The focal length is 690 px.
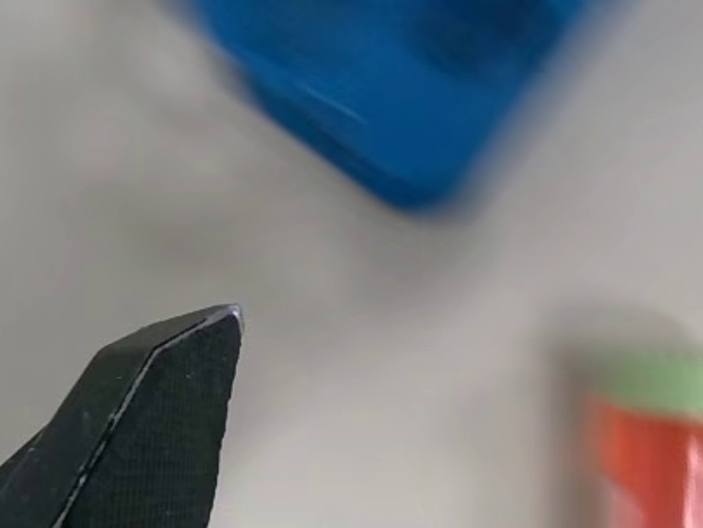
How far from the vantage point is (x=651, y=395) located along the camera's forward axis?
0.467 ft

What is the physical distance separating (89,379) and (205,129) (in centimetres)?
12.0

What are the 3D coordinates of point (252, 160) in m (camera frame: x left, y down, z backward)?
(0.025, -0.027, -0.181)

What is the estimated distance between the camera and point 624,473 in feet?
0.471

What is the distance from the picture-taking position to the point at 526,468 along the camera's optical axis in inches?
6.42

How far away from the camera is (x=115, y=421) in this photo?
6.6 centimetres

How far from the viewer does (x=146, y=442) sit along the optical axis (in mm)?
71

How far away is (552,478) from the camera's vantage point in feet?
0.532

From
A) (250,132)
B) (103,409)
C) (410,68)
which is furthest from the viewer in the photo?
(250,132)

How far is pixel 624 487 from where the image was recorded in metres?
0.143

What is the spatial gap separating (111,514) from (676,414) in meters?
0.119

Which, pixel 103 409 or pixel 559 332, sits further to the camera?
pixel 559 332

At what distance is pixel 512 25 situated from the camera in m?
0.148

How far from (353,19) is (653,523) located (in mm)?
123

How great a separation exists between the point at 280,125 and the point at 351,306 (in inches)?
2.01

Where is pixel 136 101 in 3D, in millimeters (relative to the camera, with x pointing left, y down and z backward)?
(56, -42, -185)

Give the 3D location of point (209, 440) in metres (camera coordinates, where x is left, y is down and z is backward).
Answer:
(0.018, 0.022, -0.088)

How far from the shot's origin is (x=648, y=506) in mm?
141

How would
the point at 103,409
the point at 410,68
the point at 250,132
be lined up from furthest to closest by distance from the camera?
1. the point at 250,132
2. the point at 410,68
3. the point at 103,409

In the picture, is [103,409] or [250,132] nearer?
[103,409]

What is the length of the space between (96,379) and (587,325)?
4.96 inches

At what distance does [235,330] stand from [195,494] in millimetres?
24
